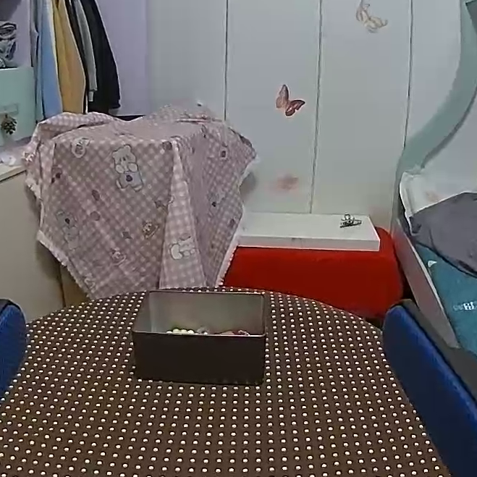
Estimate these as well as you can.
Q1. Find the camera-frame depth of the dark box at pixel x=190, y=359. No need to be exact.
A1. 45 cm.

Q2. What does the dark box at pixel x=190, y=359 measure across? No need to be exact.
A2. Something like 14 cm.

